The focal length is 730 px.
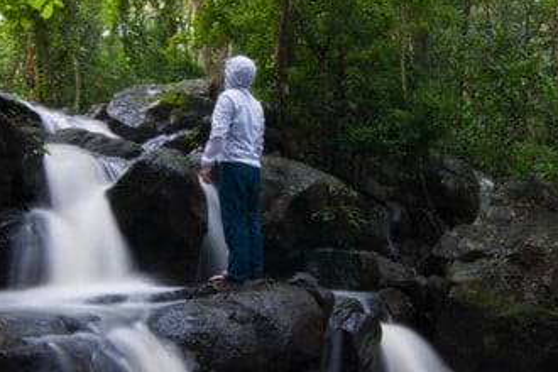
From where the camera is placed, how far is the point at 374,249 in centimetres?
1168

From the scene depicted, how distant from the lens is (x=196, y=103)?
13.7m

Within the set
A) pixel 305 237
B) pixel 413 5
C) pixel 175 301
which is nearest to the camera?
pixel 175 301

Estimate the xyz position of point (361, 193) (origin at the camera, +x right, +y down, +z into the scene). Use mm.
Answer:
(1406, 145, 12381)

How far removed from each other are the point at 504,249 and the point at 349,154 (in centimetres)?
430

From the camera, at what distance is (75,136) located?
1218cm

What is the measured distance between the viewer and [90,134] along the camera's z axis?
12.1 m

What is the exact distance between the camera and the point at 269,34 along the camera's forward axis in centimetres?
1193

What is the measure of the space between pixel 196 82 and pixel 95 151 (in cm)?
344

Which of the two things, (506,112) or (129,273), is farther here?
(506,112)

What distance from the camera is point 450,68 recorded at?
48.8ft

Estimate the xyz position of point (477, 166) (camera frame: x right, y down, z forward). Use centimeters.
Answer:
(392, -37, 1428)

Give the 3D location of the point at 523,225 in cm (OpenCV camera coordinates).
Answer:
(304, 50, 891)

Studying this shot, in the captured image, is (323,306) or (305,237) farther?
(305,237)

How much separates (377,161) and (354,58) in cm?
192

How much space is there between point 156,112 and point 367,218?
15.2ft

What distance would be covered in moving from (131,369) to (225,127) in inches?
102

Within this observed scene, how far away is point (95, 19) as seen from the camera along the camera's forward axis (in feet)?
66.6

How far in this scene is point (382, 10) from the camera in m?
11.3

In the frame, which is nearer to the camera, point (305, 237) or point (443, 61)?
point (305, 237)

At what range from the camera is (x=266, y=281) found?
7447 mm

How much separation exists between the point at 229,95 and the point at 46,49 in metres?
13.0

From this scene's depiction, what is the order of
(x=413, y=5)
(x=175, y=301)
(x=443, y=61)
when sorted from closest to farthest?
(x=175, y=301)
(x=413, y=5)
(x=443, y=61)
